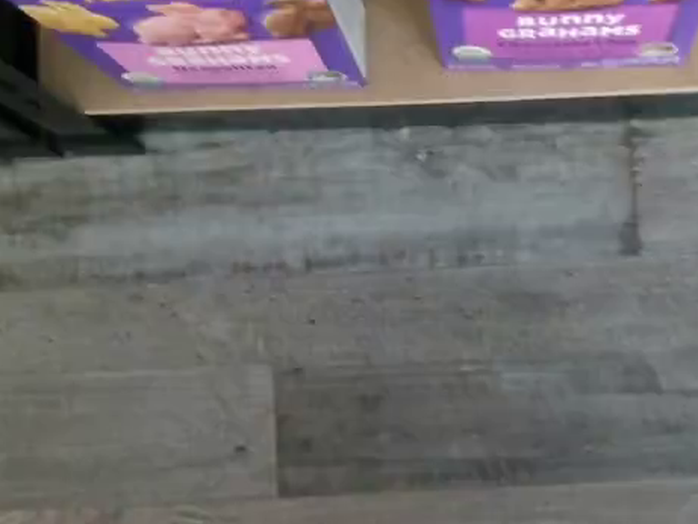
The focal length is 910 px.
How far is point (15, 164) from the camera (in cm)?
60.8
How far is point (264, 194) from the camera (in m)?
0.600
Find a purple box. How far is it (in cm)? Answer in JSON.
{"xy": [161, 28], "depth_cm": 42.7}
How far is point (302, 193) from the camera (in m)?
0.599
